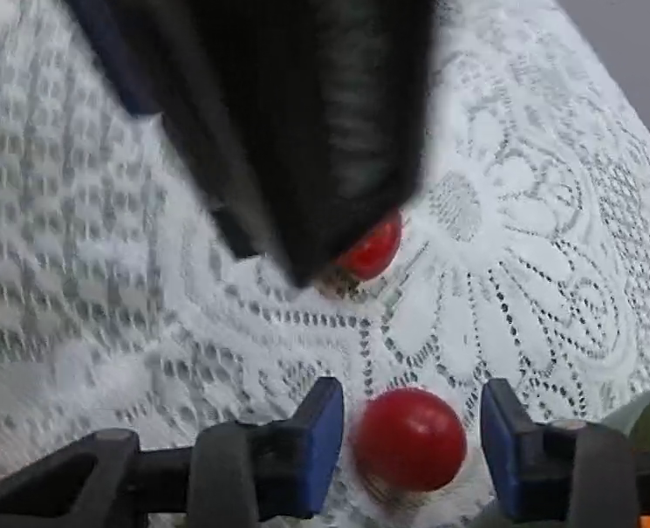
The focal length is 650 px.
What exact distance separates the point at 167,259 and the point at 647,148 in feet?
1.285

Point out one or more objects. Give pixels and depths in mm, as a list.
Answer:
- smaller tomato (410, 441): 180 mm

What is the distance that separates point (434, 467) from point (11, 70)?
0.170 metres

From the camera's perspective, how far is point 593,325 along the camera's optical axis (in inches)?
11.66

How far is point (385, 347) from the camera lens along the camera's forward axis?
21.6 cm

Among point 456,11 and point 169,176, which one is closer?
point 169,176

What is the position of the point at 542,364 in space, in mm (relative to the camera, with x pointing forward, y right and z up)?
(261, 90, -43)

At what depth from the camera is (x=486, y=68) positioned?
335 millimetres

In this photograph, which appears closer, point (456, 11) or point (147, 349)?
point (147, 349)

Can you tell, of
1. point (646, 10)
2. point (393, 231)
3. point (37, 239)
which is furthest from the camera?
point (646, 10)

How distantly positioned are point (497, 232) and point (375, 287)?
8.4 centimetres

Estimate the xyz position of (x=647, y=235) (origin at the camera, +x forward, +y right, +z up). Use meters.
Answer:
(0.377, 0.202, 0.017)

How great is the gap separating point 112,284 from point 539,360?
17.6 centimetres

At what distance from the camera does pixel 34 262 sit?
15.9 cm

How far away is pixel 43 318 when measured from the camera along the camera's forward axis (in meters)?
0.155

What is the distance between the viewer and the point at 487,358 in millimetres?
244

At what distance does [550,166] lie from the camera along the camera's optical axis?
336mm

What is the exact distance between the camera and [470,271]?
0.847 feet
